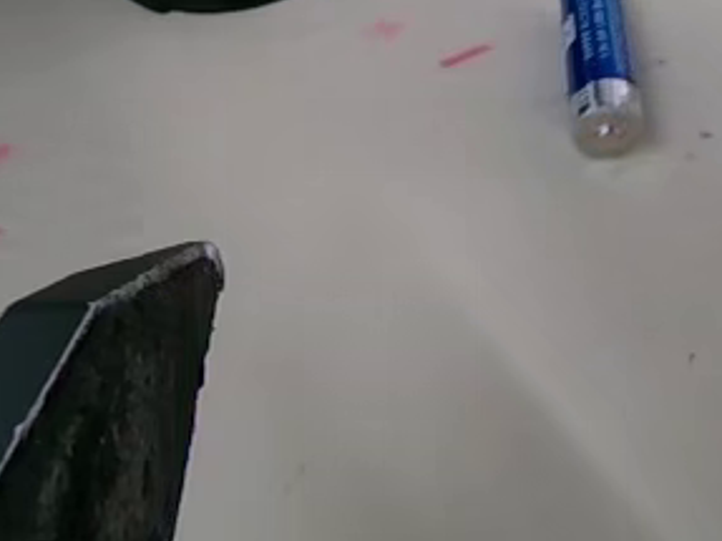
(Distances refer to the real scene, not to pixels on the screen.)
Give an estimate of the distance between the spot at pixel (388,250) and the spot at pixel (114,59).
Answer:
8.1 centimetres
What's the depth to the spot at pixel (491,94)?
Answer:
19.3 centimetres
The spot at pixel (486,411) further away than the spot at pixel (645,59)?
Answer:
no
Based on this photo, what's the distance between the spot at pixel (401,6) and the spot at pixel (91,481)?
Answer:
16.2 centimetres
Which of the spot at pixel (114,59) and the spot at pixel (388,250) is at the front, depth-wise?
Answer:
the spot at pixel (388,250)
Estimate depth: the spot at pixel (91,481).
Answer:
7.1 centimetres
